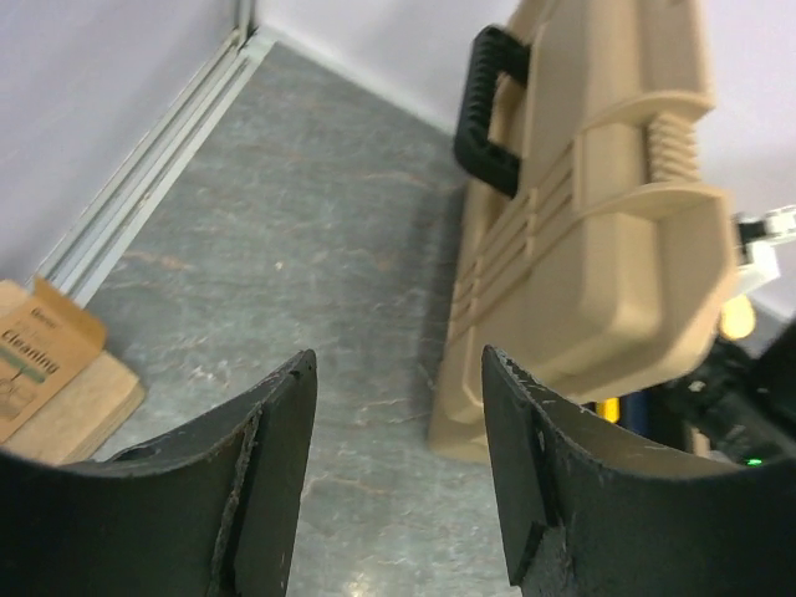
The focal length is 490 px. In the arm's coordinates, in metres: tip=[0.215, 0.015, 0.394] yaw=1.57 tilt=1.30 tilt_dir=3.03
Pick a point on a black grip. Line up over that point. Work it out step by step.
Black grip: at (499, 52)
Where the gripper would land: (265, 470)
Error right in the picture ≈ 0.111 m
Error up in the picture ≈ 0.277 m
Picture right, in the arm's axes = (cos(yaw), sin(yaw)) = (cos(1.57), sin(1.57)) = (0.001, 1.000)
Picture up, in the arm's axes = (-sin(yaw), cos(yaw)) = (-1.000, 0.001)
Move = error right × picture right + error up × picture up = 0.111 × (0.001, 1.000) + 0.277 × (-1.000, 0.001) = (-0.277, 0.111) m
Goal = tip + move = (0.215, 0.015) + (-0.277, 0.111) = (-0.062, 0.126) m
Length of the move = √((-0.277)² + 0.111²) = 0.298 m
Lined up before the move (within 0.02 m)? 0.298 ≥ 0.02, so no
